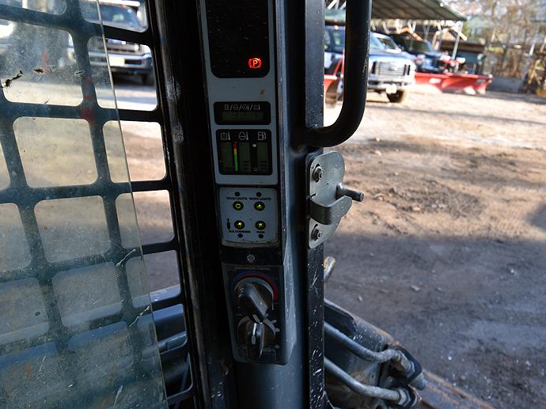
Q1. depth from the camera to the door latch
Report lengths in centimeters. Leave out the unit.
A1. 58

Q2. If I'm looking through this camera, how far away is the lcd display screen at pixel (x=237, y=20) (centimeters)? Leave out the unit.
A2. 51

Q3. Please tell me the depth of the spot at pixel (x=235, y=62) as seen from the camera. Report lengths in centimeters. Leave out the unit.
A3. 52

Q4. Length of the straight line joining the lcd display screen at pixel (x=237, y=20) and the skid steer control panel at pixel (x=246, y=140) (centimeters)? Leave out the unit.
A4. 12

